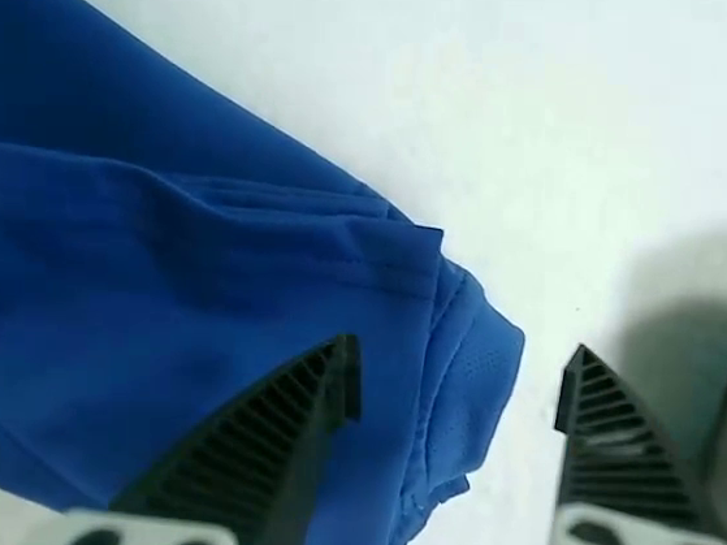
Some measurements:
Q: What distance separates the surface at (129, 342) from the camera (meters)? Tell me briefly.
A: From where the picture was taken, the surface at (129, 342) is about 0.143 m away.
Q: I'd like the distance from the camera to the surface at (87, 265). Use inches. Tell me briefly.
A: The surface at (87, 265) sits 5.6 in from the camera.
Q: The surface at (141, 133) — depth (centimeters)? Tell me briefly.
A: The surface at (141, 133) has a depth from the camera of 15.4 cm.
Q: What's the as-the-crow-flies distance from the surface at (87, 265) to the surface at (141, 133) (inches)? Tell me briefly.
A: The distance separating the surface at (87, 265) and the surface at (141, 133) is roughly 1.5 in.
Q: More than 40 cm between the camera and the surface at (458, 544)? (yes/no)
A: no
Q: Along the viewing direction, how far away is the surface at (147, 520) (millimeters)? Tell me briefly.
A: The surface at (147, 520) appears at a camera distance of 77 mm.
